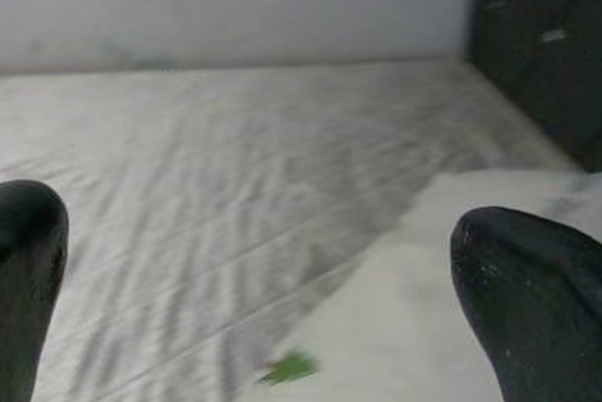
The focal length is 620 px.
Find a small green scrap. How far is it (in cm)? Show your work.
Position in the image: (299, 364)
Edges: (264, 375), (314, 358)
Apparent size = √((314 - 264)² + (375 - 358)²) = 53 px
True size ≈ 3.9 cm
Distance = focal length × true size / apparent size = 620 × 3.9 / 53 = 45.6 cm
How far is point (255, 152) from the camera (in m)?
1.033
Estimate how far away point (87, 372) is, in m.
0.608
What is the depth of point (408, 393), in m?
0.374
